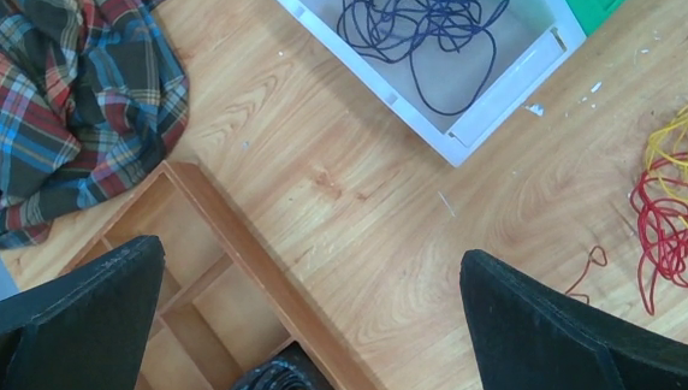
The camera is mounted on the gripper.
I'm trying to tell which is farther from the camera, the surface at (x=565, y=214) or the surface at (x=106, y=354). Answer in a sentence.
Given the surface at (x=565, y=214) and the surface at (x=106, y=354), the farther one from the lens is the surface at (x=565, y=214).
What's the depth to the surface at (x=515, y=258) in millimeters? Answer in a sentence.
The surface at (x=515, y=258) has a depth from the camera of 389 millimeters.
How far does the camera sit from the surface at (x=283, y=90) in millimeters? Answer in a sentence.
From the viewpoint of this photo, the surface at (x=283, y=90) is 436 millimeters away.
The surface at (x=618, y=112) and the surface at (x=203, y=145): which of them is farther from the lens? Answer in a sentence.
Of the surface at (x=618, y=112) and the surface at (x=203, y=145), the more remote from the camera is the surface at (x=203, y=145).
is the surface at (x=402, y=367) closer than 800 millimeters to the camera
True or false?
true
